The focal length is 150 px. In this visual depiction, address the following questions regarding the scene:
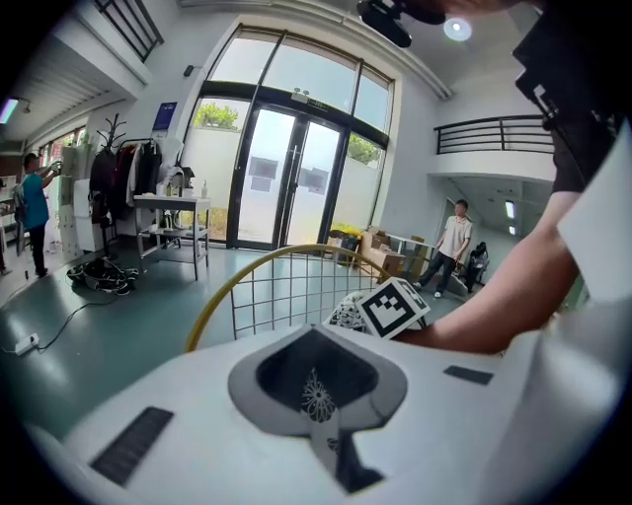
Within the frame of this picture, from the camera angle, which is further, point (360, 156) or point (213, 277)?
point (360, 156)

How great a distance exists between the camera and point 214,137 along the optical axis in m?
1.69

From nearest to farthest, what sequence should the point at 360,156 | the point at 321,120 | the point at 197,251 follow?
the point at 197,251
the point at 321,120
the point at 360,156

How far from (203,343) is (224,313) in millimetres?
317

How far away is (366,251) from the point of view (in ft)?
7.93

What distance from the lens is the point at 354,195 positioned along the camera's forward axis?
103.85 inches

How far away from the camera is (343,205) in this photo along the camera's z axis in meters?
2.63

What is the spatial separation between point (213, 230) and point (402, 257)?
3.03 metres

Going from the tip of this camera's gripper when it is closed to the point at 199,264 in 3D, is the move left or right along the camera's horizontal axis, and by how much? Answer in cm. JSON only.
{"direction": "left", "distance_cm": 136.5}

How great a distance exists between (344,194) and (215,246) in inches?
93.23

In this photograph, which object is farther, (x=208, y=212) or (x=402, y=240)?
(x=402, y=240)

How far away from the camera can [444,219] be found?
3.31m

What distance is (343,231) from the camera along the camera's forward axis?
2785 millimetres

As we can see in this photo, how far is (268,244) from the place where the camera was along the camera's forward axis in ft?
8.08

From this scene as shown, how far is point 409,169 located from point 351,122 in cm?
145.7

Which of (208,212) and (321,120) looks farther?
(321,120)

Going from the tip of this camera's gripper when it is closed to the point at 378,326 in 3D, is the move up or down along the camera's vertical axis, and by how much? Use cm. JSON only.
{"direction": "down", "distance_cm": 4.0}

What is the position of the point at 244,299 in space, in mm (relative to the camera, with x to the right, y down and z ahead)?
(-619, 414, 1234)

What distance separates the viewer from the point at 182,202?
1003 millimetres

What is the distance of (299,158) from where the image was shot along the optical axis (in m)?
2.17

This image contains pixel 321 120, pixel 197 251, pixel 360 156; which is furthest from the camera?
pixel 360 156

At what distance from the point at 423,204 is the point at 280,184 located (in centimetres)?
307.8

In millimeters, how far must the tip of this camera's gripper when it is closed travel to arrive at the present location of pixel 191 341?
151

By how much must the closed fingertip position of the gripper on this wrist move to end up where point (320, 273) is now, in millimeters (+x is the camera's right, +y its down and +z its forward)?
(88, 234, 1958)

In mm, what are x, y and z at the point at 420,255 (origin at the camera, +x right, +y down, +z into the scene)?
(2377, 59, 2912)

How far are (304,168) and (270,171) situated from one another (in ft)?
1.84

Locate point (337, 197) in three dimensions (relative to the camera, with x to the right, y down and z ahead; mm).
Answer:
(417, -984, 2518)
